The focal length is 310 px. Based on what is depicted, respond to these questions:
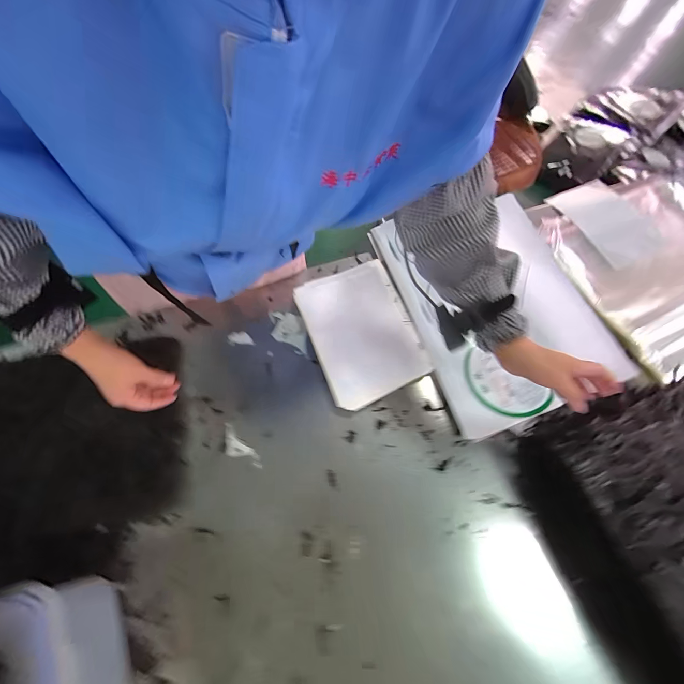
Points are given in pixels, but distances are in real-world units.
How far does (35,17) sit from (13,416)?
64.1 cm

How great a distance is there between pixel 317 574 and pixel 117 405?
0.388m

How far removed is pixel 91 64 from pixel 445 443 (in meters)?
0.603

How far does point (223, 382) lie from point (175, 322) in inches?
6.65

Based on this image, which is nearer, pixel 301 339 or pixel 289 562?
pixel 289 562

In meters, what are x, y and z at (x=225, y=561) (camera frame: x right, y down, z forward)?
(-0.182, 0.342, 0.490)

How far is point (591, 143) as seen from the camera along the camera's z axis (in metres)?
1.543

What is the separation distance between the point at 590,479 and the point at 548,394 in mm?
149

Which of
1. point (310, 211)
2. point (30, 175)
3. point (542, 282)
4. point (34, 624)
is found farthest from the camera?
point (542, 282)

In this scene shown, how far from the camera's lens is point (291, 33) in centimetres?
14.8

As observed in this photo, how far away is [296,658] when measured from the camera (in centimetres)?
45.2

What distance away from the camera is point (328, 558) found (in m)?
0.500

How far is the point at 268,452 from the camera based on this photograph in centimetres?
55.7

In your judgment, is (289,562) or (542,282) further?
(542,282)

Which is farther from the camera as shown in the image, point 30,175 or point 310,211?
point 310,211

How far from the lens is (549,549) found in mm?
548

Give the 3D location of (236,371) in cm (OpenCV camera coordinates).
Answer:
(-20.8, 5.9, 61.8)

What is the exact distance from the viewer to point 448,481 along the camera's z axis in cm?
54.7

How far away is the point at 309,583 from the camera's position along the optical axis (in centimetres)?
48.6

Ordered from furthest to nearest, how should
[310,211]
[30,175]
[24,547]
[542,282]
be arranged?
[542,282], [24,547], [310,211], [30,175]

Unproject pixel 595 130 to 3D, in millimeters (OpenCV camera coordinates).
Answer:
(1257, -1050, 1552)

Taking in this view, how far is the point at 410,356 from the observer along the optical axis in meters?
0.606

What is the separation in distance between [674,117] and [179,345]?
2.592m
